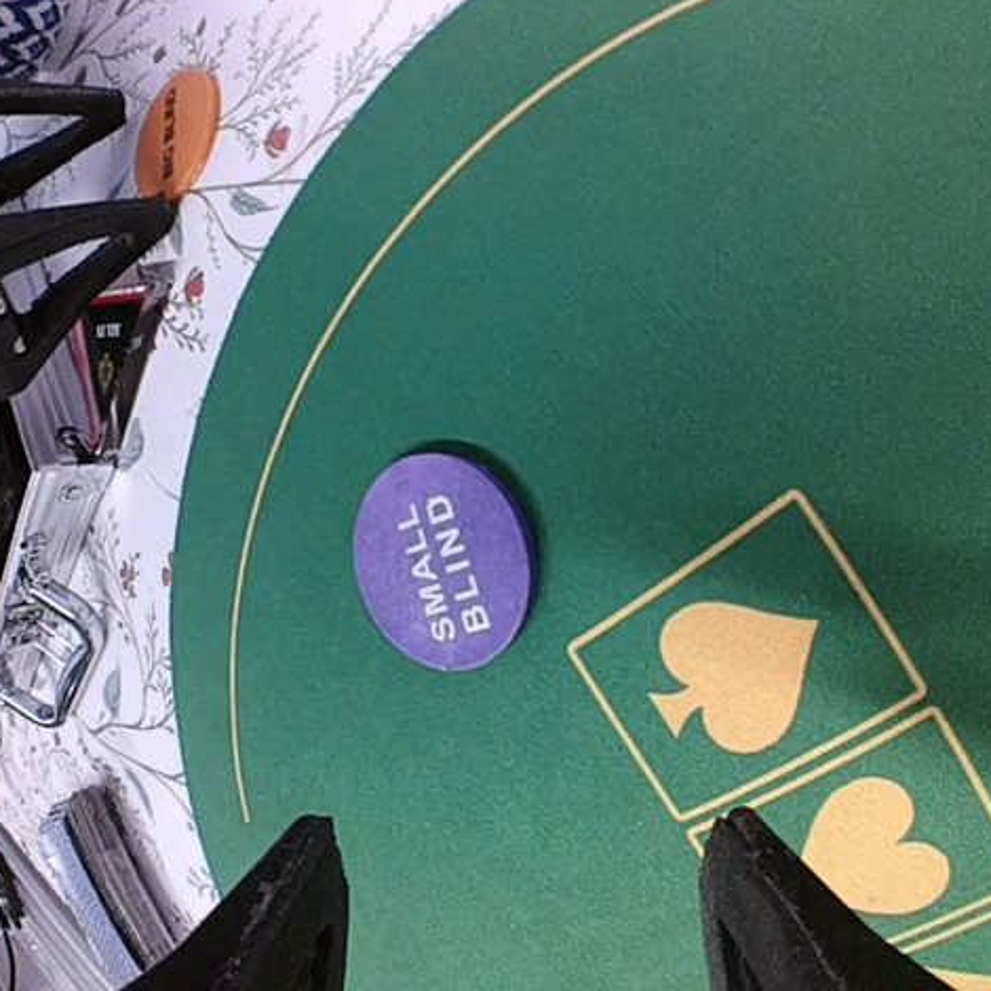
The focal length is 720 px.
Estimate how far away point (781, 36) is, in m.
0.11
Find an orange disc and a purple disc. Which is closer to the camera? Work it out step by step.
Orange disc: at (180, 127), depth ≈ 20.4 cm
Purple disc: at (441, 536), depth ≈ 14.9 cm
Comparison: 14.9 < 20.4
Answer: purple disc
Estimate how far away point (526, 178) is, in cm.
13.7
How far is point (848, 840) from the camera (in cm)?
11.1
